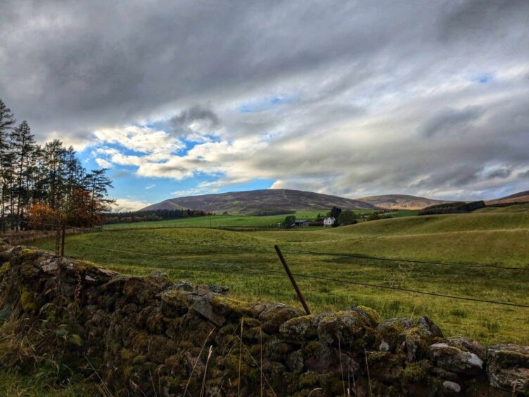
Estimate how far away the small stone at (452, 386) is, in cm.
279.5
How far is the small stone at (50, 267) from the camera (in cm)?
664.5
